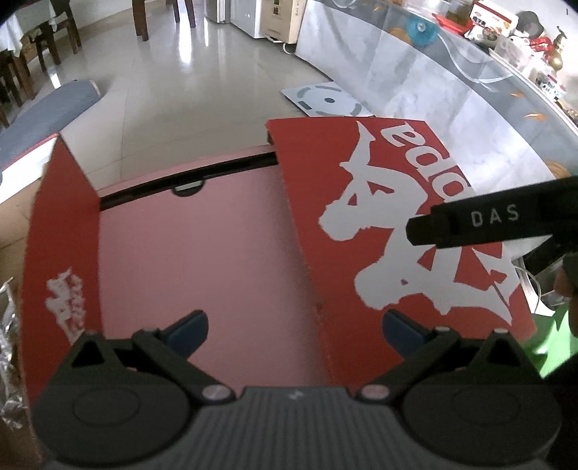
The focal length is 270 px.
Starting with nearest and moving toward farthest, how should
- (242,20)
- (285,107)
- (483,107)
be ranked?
(483,107)
(285,107)
(242,20)

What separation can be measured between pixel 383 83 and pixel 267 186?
696mm

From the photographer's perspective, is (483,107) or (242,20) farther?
(242,20)

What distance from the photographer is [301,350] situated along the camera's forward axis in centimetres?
22.0

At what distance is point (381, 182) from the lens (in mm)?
265

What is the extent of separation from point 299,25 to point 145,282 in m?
1.237

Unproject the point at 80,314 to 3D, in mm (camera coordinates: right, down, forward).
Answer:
(-181, 57, 167)

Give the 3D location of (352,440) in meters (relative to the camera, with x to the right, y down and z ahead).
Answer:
(0.011, 0.037, 0.041)

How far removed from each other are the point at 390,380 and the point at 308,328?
0.566ft

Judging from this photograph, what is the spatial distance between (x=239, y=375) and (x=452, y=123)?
0.721 meters

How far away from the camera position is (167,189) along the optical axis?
29.0cm

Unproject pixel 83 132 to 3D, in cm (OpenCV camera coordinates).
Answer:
(-79.8, -43.2, 71.2)

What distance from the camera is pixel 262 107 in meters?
0.813

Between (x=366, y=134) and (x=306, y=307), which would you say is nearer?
(x=306, y=307)

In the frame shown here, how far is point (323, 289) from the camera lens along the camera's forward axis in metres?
0.204

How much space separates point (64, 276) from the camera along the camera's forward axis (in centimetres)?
15.9

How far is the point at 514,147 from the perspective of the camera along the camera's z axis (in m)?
0.420

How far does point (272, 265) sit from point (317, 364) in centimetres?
10.2

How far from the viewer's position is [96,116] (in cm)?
76.1

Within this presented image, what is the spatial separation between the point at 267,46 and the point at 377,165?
1.323 m

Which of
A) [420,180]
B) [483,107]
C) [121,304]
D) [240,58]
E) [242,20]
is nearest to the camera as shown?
[121,304]

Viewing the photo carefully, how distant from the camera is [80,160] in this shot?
64.1 centimetres
